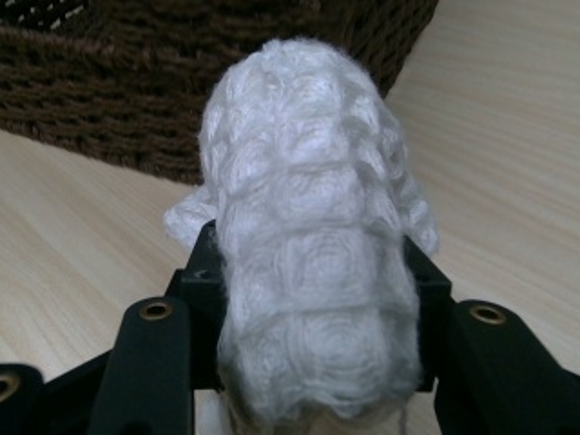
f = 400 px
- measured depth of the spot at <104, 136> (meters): 0.199
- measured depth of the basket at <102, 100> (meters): 0.177
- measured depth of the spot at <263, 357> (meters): 0.062
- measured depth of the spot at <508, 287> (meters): 0.168
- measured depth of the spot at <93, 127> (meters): 0.196
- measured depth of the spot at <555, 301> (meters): 0.164
